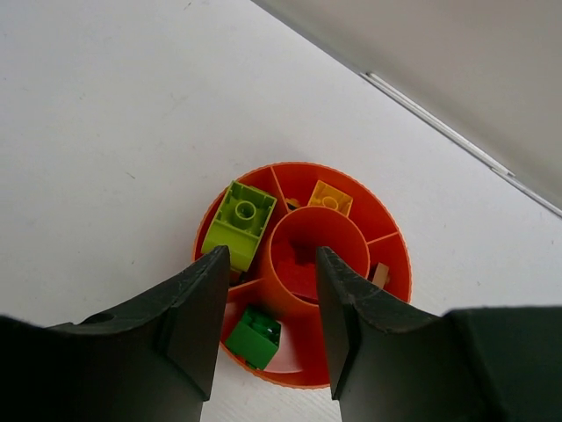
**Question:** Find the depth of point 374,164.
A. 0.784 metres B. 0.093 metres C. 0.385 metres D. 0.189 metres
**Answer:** C

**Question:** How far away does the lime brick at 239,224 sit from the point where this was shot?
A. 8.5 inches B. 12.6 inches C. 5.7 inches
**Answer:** A

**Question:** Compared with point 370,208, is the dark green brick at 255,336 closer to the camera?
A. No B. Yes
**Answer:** B

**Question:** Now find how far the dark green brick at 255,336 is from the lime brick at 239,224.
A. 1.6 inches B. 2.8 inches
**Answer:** B

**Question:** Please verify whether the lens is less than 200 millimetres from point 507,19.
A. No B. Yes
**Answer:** A

